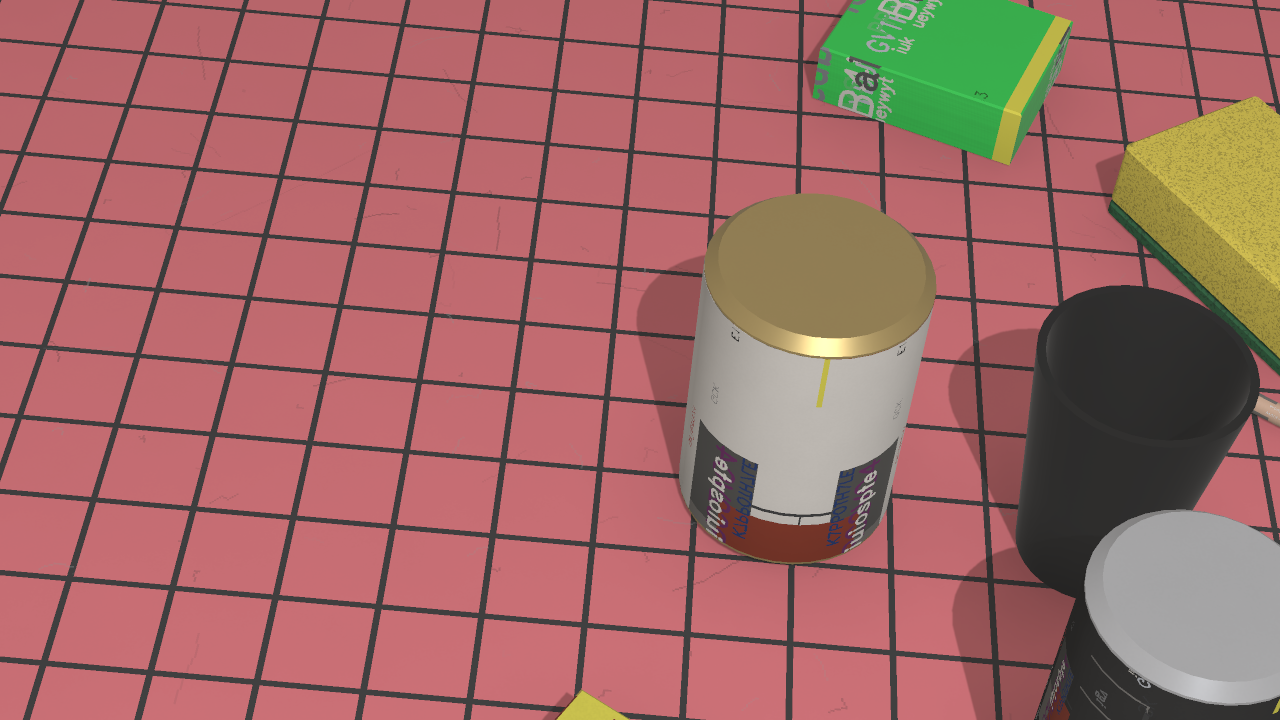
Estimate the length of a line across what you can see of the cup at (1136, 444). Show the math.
Physical size ≈ 6.3 cm
Opposite edges: (1027, 432), (1225, 455)
Size in pixels = sqrt((1225 - 1027)^2 + (455 - 432)^2) = 199 px
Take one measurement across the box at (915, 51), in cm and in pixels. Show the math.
Physical size ≈ 9.1 cm
Opposite edges: (836, 25), (1046, 95)
Size in pixels = sqrt((1046 - 836)^2 + (95 - 25)^2) = 221 px
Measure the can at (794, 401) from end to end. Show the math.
Physical size ≈ 12.6 cm
Opposite edges: (763, 559), (836, 196)
Size in pixels = sqrt((836 - 763)^2 + (559 - 196)^2) = 370 px
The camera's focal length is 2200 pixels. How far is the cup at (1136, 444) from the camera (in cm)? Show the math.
Depth = focal length * physical size / size in pixels = 2200 * 6.3 / 199 = 69.6 cm
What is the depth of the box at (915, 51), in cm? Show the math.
Depth = focal length * physical size / size in pixels = 2200 * 9.1 / 221 = 90.6 cm
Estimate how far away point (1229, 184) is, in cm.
84.6
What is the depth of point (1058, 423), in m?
0.69
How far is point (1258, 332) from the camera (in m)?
0.83
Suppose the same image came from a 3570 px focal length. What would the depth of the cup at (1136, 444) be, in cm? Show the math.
Depth = focal length * physical size / size in pixels = 3570 * 6.3 / 199 = 113.0 cm
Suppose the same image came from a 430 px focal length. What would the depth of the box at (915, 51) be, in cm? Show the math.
Depth = focal length * physical size / size in pixels = 430 * 9.1 / 221 = 17.7 cm
